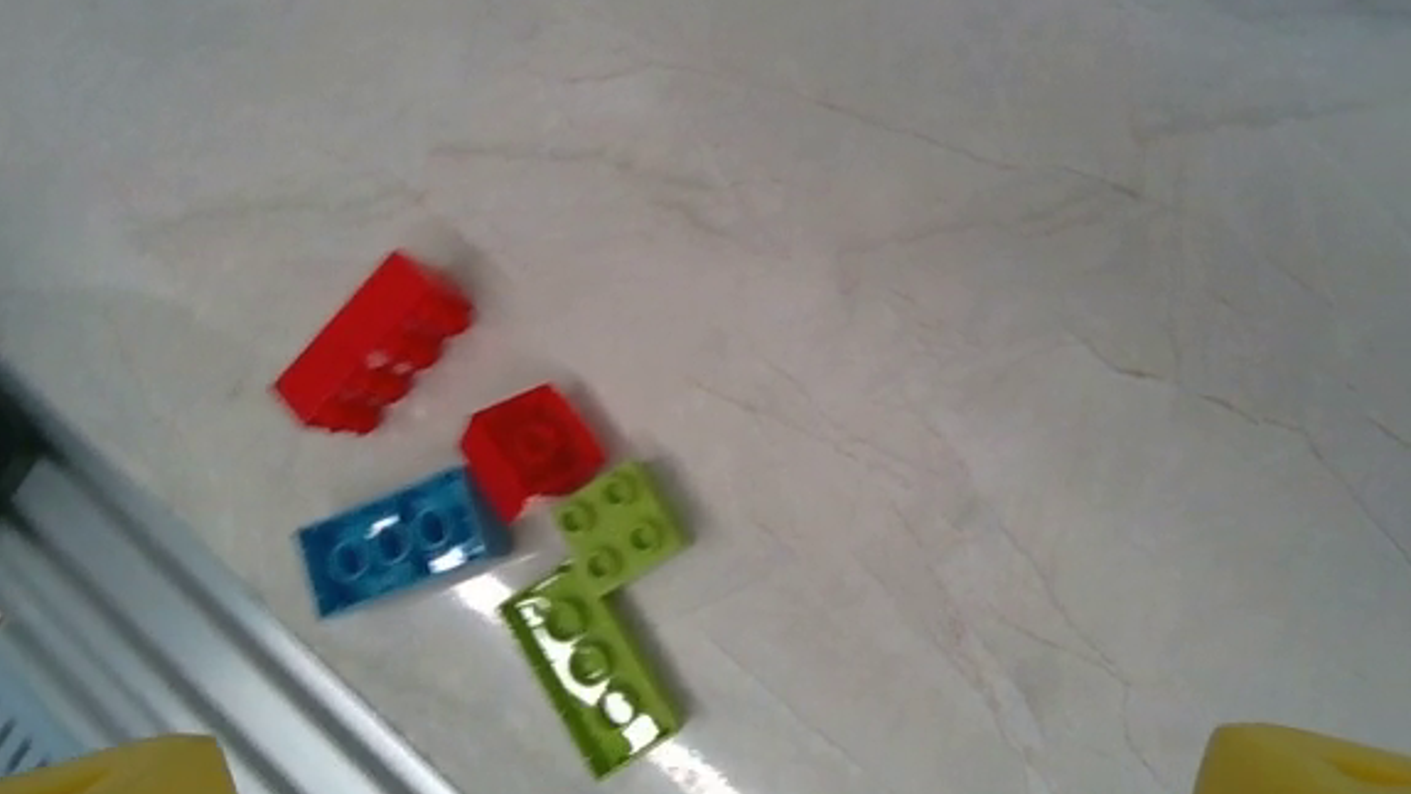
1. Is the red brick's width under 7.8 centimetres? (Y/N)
Y
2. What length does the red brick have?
About 6.6 centimetres
